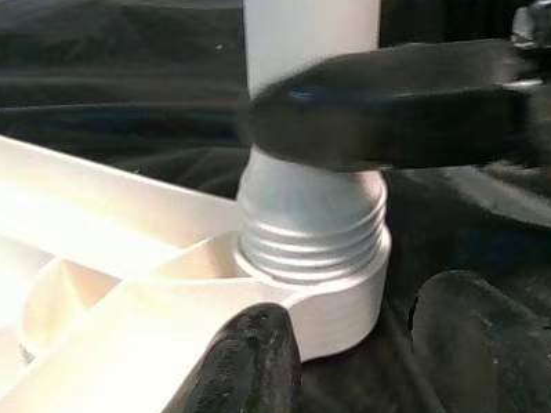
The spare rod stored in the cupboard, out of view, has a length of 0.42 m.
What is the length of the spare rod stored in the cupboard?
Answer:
The spare rod stored in the cupboard is 0.42 m long.
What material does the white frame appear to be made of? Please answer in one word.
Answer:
Plastic
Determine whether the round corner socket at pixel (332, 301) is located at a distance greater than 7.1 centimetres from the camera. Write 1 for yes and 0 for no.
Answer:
1
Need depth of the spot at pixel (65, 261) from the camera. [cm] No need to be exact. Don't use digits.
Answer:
eighteen centimetres
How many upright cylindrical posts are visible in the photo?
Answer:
There is one upright cylindrical post visible.
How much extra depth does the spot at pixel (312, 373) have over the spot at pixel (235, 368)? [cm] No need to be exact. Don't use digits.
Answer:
ten centimetres
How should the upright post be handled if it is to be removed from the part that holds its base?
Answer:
Grip the post firmly and pull it straight upward while holding the surrounding frame steady.
